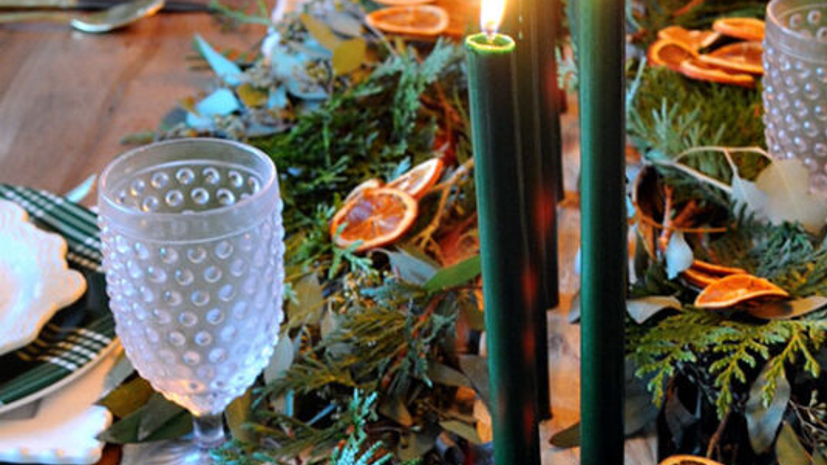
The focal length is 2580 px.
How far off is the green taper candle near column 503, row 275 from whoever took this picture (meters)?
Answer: 1.09 m
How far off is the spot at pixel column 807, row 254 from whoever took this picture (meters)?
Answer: 1.35 m
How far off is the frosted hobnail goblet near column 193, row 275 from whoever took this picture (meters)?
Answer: 1.29 m
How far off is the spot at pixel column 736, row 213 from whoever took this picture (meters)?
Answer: 1.41 m
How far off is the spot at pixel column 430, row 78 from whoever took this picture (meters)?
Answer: 1.61 m
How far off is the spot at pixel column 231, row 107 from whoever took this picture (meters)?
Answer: 1.64 m
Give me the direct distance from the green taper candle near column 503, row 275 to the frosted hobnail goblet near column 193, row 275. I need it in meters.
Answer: 0.25 m
